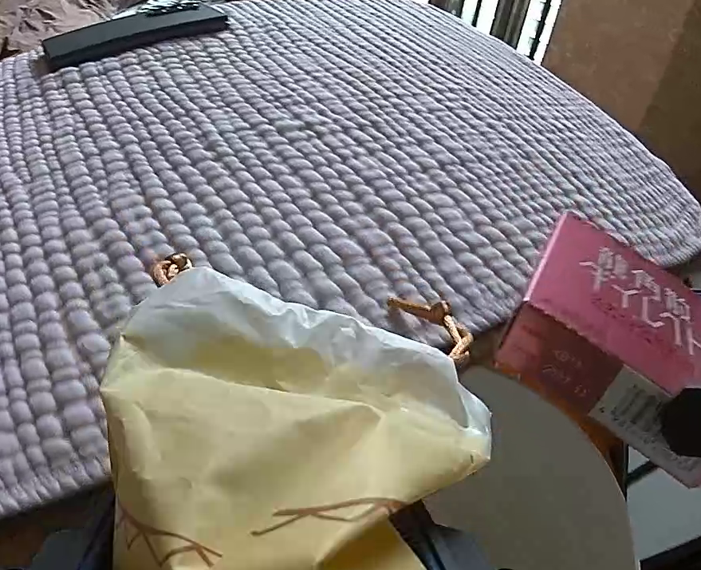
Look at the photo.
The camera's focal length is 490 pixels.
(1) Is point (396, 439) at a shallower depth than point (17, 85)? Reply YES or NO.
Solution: YES
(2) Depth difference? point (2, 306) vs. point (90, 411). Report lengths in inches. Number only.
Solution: 0.8
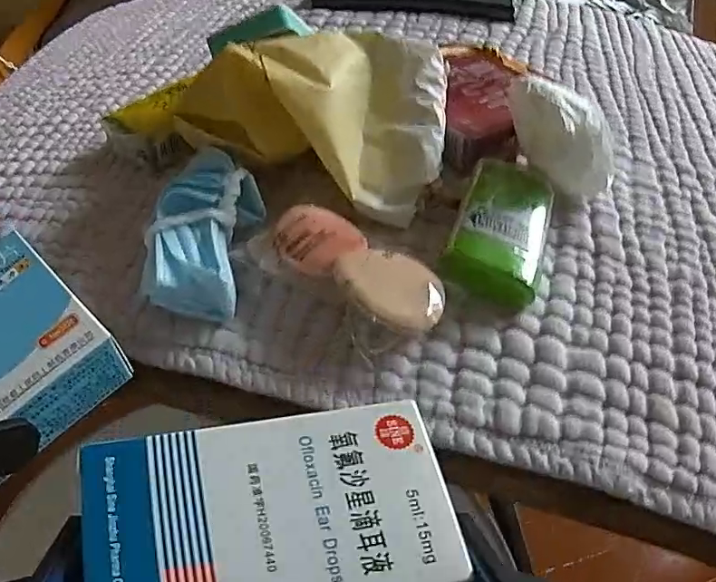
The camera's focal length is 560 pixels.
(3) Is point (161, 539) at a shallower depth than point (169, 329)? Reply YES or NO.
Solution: YES
